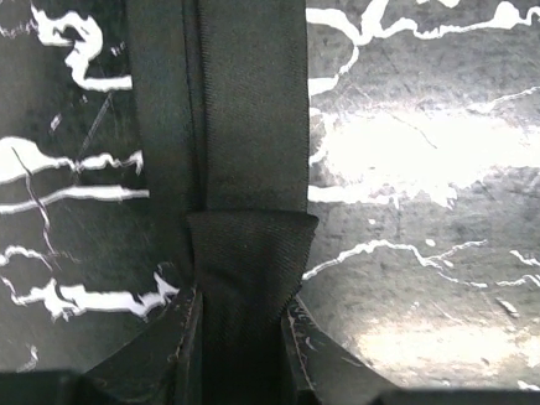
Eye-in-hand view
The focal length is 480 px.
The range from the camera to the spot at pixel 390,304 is 152 mm.
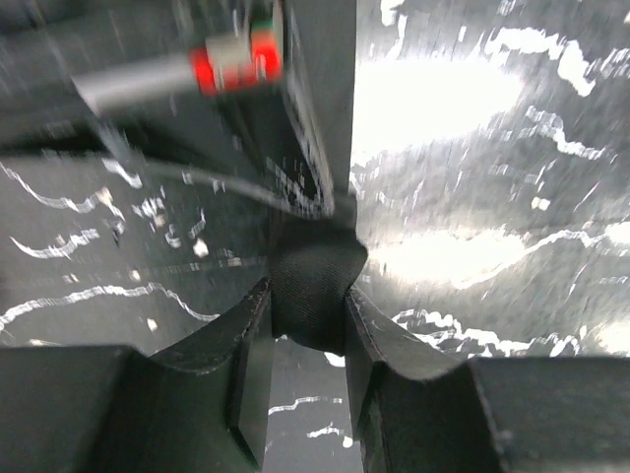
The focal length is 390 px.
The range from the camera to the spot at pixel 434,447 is 54 mm.
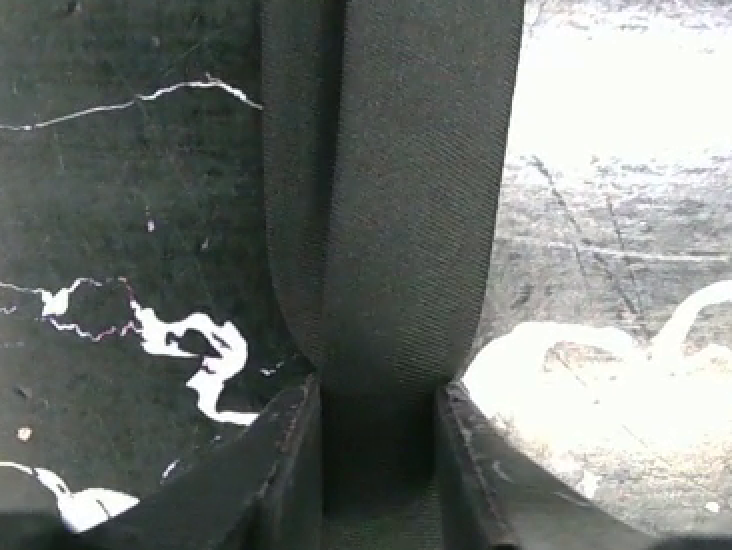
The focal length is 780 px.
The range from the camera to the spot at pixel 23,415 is 155 mm.
